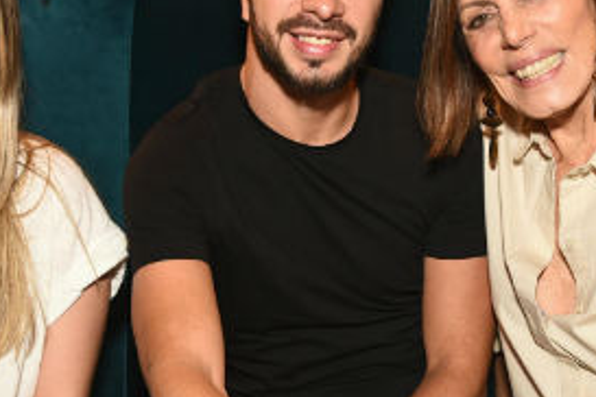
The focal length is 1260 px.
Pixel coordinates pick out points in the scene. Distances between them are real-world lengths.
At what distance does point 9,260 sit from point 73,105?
0.59 metres

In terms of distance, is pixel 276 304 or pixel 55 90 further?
pixel 55 90

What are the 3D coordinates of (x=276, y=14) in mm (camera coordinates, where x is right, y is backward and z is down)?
(-33, -1882, -273)

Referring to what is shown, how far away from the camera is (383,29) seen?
2.13 m

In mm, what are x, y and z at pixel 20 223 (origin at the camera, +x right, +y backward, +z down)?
(-406, -1829, 37)

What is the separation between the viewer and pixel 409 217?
1872mm

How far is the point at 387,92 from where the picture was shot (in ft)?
6.41

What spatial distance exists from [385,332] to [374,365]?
0.05m

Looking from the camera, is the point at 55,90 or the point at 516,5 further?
the point at 55,90

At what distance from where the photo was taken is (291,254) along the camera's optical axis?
186 centimetres

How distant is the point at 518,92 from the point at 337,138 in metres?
0.32

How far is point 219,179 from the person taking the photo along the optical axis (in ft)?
6.13

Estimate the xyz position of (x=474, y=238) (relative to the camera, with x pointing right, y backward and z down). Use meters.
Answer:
(0.26, -1.86, 0.06)

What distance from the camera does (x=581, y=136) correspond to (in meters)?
1.72

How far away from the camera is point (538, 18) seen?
5.43 feet

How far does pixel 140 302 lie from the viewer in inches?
70.7

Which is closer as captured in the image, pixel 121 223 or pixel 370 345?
pixel 370 345

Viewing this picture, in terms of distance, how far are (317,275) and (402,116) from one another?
0.92 feet

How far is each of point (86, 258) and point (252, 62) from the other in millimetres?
395

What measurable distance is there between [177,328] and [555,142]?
581 mm

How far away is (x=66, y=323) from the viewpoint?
1809 millimetres
